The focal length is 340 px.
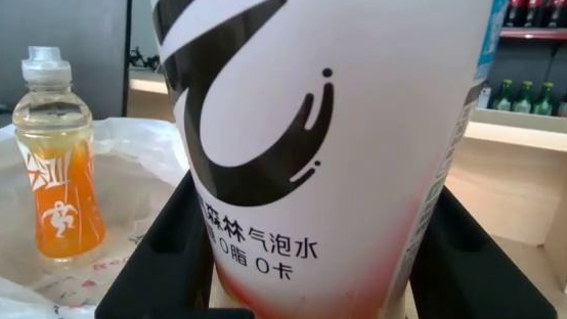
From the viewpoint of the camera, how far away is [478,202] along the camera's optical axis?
488 mm

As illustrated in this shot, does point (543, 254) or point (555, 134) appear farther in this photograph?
point (543, 254)

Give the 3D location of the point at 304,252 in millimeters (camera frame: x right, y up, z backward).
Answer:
(4, -19, -68)

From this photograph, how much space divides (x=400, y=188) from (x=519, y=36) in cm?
175.5

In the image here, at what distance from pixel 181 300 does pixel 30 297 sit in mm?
325

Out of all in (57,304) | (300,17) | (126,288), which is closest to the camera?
(300,17)

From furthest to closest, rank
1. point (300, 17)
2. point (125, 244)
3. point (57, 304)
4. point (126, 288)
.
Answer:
point (125, 244) → point (57, 304) → point (126, 288) → point (300, 17)

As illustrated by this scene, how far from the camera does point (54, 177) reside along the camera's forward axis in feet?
1.10

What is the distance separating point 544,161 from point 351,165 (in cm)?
49.6

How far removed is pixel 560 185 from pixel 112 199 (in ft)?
1.89

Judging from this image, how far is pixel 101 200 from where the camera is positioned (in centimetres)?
41.8

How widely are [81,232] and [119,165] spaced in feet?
0.32

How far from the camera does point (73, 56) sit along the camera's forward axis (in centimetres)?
61.3

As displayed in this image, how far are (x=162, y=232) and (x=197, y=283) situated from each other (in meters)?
0.02

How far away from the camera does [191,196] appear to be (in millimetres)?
97

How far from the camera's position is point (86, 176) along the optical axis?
0.37 meters

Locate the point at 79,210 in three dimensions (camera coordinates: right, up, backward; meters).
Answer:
(-0.219, -0.055, -0.358)

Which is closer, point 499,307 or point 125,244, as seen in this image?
point 499,307

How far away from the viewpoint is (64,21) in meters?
0.61

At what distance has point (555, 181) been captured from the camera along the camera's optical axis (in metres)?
0.43

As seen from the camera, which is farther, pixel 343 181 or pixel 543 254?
pixel 543 254

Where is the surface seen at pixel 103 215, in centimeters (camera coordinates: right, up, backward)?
(-22.7, -7.1, -42.1)

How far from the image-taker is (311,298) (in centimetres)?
7.4
